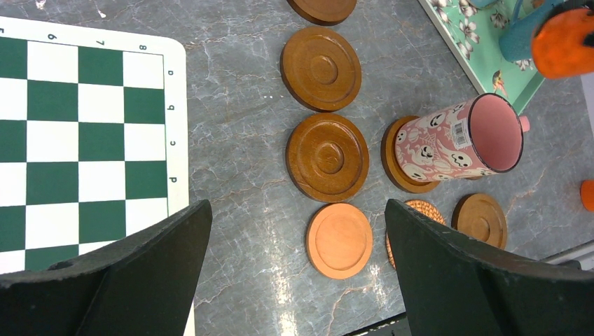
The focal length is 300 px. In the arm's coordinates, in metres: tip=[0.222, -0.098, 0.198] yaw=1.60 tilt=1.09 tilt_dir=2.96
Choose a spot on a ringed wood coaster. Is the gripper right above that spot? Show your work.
Ringed wood coaster: at (339, 231)
Spot straight below the gripper: (232, 213)
Offset right in the image ≈ 0.127 m
Offset up in the image ≈ -0.020 m
Image right, in the arm's axes = (cos(yaw), sin(yaw)) = (cos(1.60), sin(1.60)) = (-0.029, 1.000)
Image up, in the arm's axes = (-sin(yaw), cos(yaw)) = (-1.000, -0.029)
Move = offset right * image right + offset up * image up = 0.127 * (-0.029, 1.000) + (-0.020) * (-1.000, -0.029) = (0.016, 0.128) m
Target = tip + move = (0.222, -0.098) + (0.016, 0.128) = (0.238, 0.030) m
Distance to move = sqrt(0.016^2 + 0.128^2) = 0.129 m
Lined up (within 0.02 m)? 0.129 >= 0.02, so no
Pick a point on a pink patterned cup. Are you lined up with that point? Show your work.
Pink patterned cup: at (461, 143)
Spot straight below the gripper: (232, 213)
Offset right in the image ≈ 0.209 m
Offset up in the image ≈ 0.071 m
Image right, in the arm's axes = (cos(yaw), sin(yaw)) = (cos(1.60), sin(1.60)) = (-0.029, 1.000)
Image up, in the arm's axes = (-sin(yaw), cos(yaw)) = (-1.000, -0.029)
Move = offset right * image right + offset up * image up = 0.209 * (-0.029, 1.000) + 0.071 * (-1.000, -0.029) = (-0.077, 0.207) m
Target = tip + move = (0.222, -0.098) + (-0.077, 0.207) = (0.145, 0.109) m
Distance to move = sqrt((-0.077)^2 + 0.207^2) = 0.221 m
Lined up (within 0.02 m)? 0.221 >= 0.02, so no
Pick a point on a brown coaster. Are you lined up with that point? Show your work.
Brown coaster: at (320, 66)
Spot straight below the gripper: (232, 213)
Offset right in the image ≈ 0.101 m
Offset up in the image ≈ 0.183 m
Image right, in the arm's axes = (cos(yaw), sin(yaw)) = (cos(1.60), sin(1.60)) = (-0.029, 1.000)
Image up, in the arm's axes = (-sin(yaw), cos(yaw)) = (-1.000, -0.029)
Move = offset right * image right + offset up * image up = 0.101 * (-0.029, 1.000) + 0.183 * (-1.000, -0.029) = (-0.186, 0.096) m
Target = tip + move = (0.222, -0.098) + (-0.186, 0.096) = (0.036, -0.002) m
Distance to move = sqrt((-0.186)^2 + 0.096^2) = 0.209 m
Lined up (within 0.02 m)? 0.209 >= 0.02, so no
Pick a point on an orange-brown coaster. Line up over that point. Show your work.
Orange-brown coaster: at (479, 217)
Spot straight below the gripper: (232, 213)
Offset right in the image ≈ 0.371 m
Offset up in the image ≈ -0.003 m
Image right, in the arm's axes = (cos(yaw), sin(yaw)) = (cos(1.60), sin(1.60)) = (-0.029, 1.000)
Image up, in the arm's axes = (-sin(yaw), cos(yaw)) = (-1.000, -0.029)
Move = offset right * image right + offset up * image up = 0.371 * (-0.029, 1.000) + (-0.003) * (-1.000, -0.029) = (-0.008, 0.371) m
Target = tip + move = (0.222, -0.098) + (-0.008, 0.371) = (0.214, 0.273) m
Distance to move = sqrt((-0.008)^2 + 0.371^2) = 0.371 m
Lined up already (within 0.02 m)? 0.371 >= 0.02, so no
